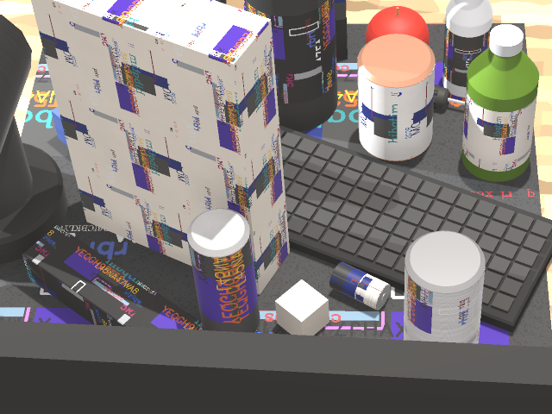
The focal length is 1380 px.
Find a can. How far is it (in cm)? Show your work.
Location: (443, 288)
Endpoints: (404, 284), (482, 288)
Size in pixels = sqrt((482 - 404)^2 + (288 - 284)^2) = 78 px
Actual size ≈ 6.4 cm
Depth = focal length * actual size / size in pixels = 1380 * 6.4 / 78 = 113.2 cm
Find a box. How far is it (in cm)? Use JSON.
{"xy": [98, 285], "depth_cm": 124.4}
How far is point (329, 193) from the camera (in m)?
1.33
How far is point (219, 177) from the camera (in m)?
1.17
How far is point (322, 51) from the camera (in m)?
1.34
